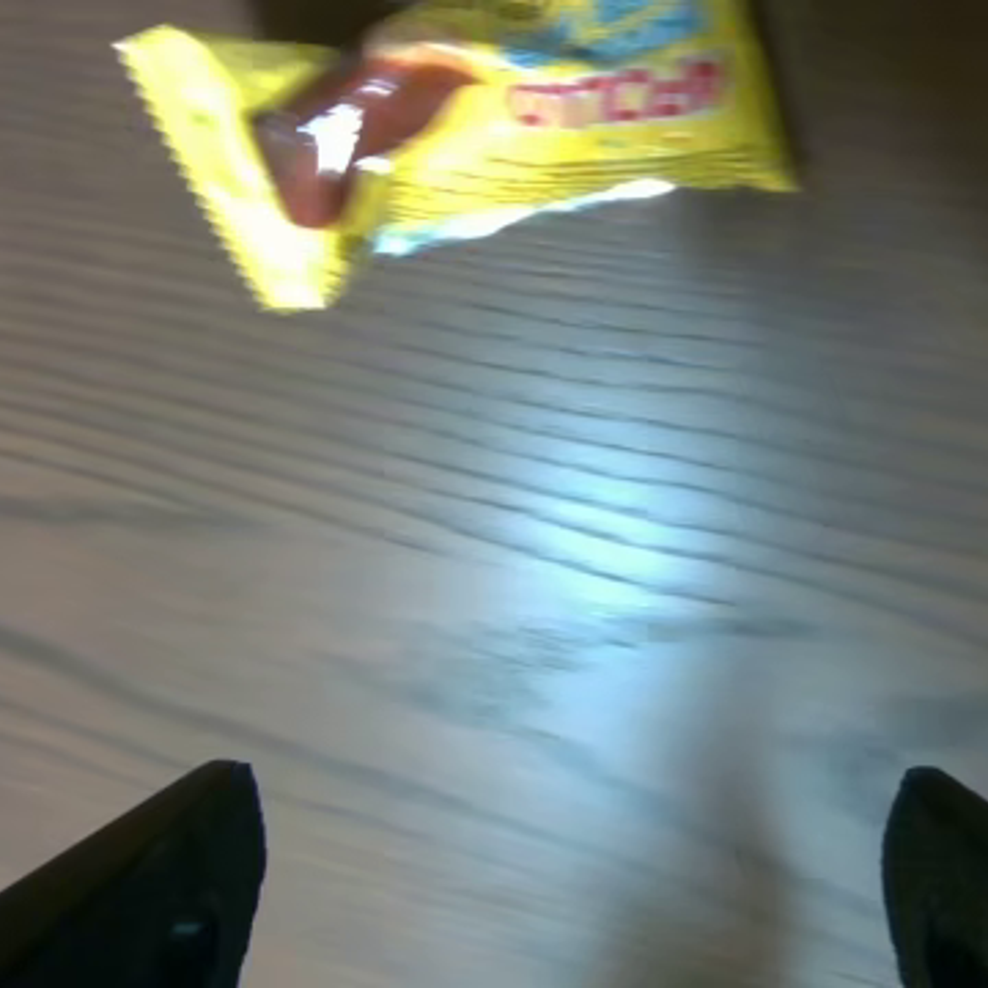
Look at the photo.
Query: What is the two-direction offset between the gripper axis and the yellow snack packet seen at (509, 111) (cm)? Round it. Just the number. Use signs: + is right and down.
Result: -1, -6
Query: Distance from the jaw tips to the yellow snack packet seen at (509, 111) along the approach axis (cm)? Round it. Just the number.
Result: 9
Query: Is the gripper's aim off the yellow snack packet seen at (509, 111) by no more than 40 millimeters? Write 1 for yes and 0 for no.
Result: 0
